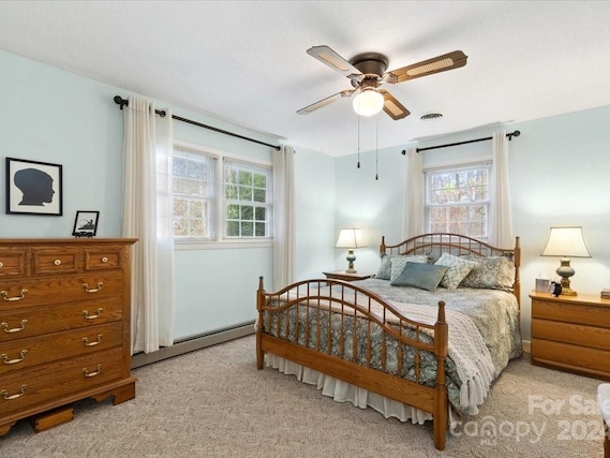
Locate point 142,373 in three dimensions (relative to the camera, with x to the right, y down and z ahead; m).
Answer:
(-1.51, 1.34, 3.04)

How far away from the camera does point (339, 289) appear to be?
3468 mm

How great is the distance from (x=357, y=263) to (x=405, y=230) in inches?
43.2

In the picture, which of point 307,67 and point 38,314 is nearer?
point 38,314

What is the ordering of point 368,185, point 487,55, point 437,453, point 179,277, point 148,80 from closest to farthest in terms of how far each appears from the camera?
point 437,453
point 487,55
point 148,80
point 179,277
point 368,185

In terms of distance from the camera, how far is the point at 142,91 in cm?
318

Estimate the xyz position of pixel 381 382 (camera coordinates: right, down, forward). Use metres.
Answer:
(0.52, 1.06, 2.31)

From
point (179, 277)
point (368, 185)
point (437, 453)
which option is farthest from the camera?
point (368, 185)

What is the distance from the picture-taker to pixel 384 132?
4391mm

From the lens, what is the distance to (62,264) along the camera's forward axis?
226cm

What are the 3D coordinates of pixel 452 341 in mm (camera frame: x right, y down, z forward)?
(976, 745, 2226)

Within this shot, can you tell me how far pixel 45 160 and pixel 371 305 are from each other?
9.60 ft

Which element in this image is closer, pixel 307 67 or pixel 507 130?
pixel 307 67

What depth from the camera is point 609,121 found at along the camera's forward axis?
3.48 meters

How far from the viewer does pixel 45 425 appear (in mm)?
2136

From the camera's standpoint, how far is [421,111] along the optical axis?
362cm

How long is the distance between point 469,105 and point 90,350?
13.3ft

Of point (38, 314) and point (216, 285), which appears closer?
point (38, 314)

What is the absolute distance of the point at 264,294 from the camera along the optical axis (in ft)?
10.3

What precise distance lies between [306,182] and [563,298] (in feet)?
11.4

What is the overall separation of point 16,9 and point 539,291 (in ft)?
16.1

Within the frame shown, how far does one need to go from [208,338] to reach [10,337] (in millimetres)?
1996

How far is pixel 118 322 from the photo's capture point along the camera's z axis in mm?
2548
